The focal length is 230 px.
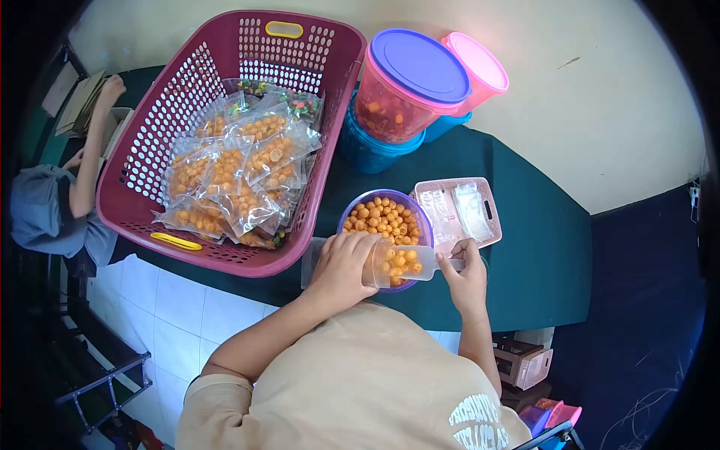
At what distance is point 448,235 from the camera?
724mm

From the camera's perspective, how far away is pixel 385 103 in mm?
438

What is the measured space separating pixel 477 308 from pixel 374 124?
0.404m

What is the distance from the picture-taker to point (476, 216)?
75.4 centimetres

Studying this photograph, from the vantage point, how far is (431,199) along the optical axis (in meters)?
0.719

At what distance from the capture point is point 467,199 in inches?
29.41

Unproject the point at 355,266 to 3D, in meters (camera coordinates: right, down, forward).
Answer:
(-0.012, 0.056, 0.331)

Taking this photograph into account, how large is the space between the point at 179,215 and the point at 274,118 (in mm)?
295

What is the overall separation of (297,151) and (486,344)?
1.660 feet

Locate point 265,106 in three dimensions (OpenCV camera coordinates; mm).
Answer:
(-276, -342, 534)

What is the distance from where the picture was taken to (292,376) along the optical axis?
0.185m

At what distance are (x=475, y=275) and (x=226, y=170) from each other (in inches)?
18.56

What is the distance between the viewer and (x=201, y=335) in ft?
3.557

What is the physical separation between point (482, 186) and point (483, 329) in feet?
1.955

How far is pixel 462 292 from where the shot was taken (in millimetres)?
316

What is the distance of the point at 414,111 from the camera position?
0.453 m

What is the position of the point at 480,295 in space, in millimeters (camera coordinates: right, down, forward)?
(179, 103, 312)
